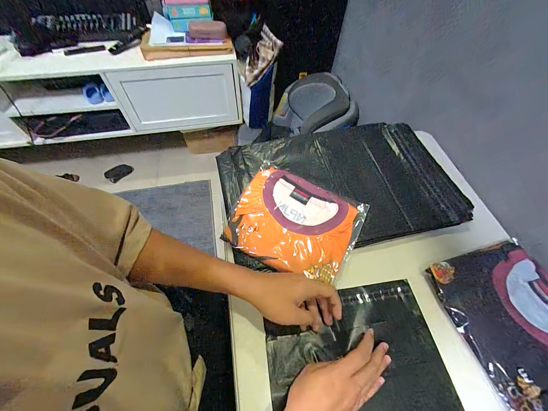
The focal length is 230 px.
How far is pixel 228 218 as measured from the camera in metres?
0.470

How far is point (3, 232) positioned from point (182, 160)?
1446 mm

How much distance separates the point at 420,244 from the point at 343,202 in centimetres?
17.8

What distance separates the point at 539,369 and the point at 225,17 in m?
1.488

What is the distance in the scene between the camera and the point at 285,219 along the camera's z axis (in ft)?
1.518

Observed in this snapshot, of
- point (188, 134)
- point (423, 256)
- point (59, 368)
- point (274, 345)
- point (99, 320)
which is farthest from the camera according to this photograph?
point (188, 134)

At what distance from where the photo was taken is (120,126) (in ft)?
4.020

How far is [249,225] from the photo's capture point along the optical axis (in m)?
0.458

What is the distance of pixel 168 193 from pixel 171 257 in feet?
3.802

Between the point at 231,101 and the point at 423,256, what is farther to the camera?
the point at 231,101

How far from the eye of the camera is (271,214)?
46.7 centimetres

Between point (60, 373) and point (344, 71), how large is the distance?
4.046ft

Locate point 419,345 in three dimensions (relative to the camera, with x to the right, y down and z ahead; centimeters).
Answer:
(24.6, 23.6, 39.4)

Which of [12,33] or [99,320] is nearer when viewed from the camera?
[99,320]

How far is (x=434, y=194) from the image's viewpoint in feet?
1.698

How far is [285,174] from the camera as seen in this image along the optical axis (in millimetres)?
516

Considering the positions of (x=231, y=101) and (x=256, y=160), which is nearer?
(x=256, y=160)

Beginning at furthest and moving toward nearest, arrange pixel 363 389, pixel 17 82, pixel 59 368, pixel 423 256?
pixel 17 82 → pixel 423 256 → pixel 363 389 → pixel 59 368

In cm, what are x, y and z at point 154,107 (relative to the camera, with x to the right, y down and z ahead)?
(-59.9, -49.2, 116.8)

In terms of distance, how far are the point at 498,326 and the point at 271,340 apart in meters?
0.381

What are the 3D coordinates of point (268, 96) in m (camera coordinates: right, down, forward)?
(-0.030, -0.562, 1.200)

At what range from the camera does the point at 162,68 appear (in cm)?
105.2

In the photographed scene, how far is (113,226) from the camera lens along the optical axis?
33.9cm
